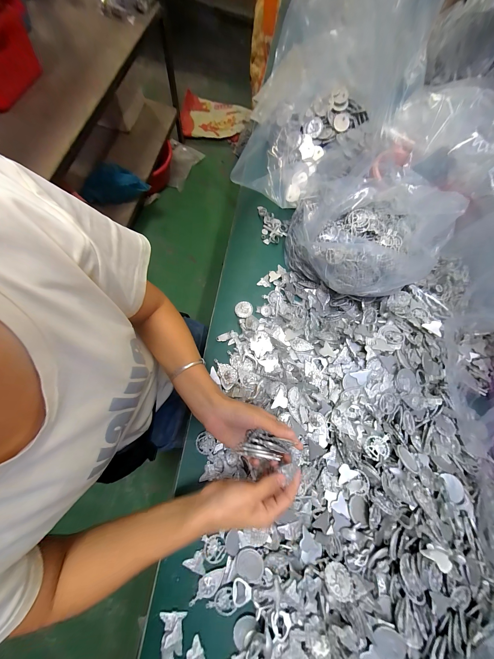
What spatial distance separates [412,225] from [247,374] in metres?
0.406

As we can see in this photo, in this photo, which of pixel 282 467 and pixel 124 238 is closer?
pixel 124 238

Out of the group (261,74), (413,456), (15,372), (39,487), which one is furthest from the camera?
(261,74)

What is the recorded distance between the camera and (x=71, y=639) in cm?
77.3

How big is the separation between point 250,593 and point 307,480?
0.163 m

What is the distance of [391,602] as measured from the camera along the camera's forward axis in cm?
31.2

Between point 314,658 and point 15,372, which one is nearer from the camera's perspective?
point 15,372

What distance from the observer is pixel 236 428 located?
30.1cm

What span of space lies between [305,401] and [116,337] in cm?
30.6

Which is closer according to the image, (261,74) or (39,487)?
(39,487)

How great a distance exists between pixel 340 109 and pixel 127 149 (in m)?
1.160

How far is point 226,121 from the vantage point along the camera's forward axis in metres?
1.490

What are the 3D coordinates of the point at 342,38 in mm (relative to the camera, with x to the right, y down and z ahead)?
(197, -602, 456)

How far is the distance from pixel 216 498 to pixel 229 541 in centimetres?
14.5

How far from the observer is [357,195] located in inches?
14.59

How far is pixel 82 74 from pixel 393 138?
3.724 ft

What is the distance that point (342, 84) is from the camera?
1.665ft

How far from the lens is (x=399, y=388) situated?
1.237ft

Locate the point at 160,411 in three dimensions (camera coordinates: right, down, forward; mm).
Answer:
(-184, 175, 471)

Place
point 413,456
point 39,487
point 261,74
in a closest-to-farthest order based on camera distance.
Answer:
1. point 39,487
2. point 413,456
3. point 261,74

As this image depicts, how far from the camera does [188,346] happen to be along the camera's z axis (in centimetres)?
34.4

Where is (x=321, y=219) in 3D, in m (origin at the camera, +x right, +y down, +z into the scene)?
(0.139, -0.205, 0.410)

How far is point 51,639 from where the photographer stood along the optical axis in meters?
0.770
